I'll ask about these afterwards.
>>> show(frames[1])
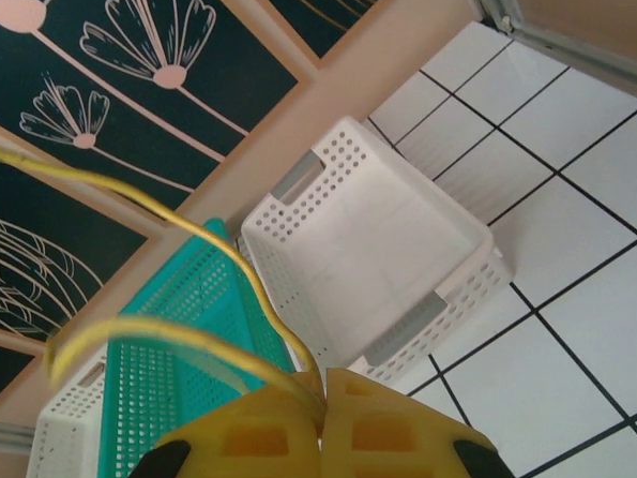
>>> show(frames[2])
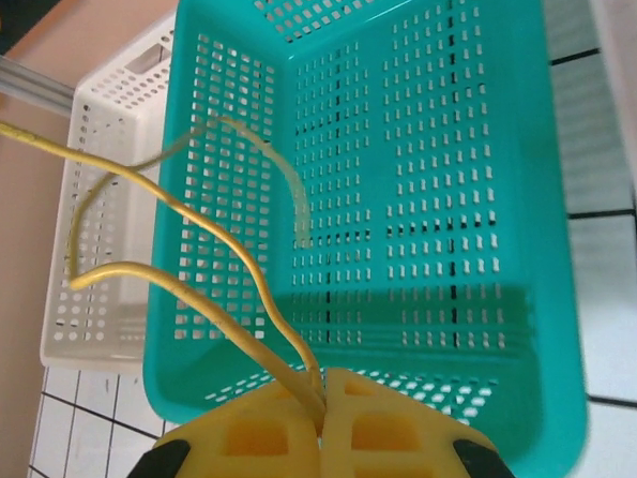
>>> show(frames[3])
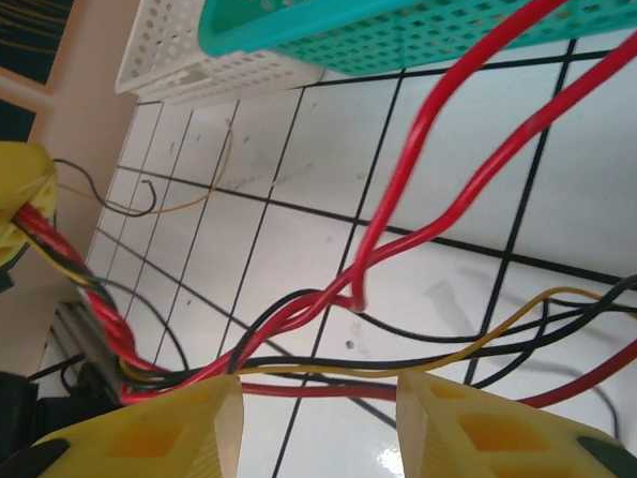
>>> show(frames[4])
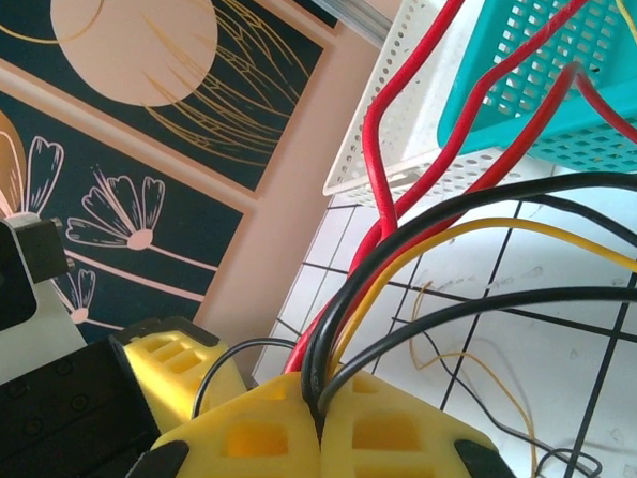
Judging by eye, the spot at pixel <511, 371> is 10.9 inches from the camera.
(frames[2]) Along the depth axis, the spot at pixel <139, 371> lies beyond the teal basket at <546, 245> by 7.0 inches.
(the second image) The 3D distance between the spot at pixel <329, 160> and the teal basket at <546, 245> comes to 8.7 inches.
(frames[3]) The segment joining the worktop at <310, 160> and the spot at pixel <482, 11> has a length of 6.5 inches.
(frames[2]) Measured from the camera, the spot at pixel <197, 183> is 12.9 inches away.
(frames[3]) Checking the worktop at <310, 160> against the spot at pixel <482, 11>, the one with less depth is the spot at pixel <482, 11>.
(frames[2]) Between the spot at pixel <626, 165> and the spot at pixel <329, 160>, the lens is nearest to the spot at pixel <626, 165>.
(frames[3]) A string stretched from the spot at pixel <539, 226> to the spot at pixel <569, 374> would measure 2.6 inches.
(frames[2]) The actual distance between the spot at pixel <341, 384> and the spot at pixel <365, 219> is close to 9.8 inches.
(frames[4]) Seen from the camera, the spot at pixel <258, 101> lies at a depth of 29.7 inches.
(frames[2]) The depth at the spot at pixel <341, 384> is 3.2 inches.
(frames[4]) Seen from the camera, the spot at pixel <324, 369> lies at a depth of 3.0 inches.
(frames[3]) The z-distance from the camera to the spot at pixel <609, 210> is 7.0 inches.
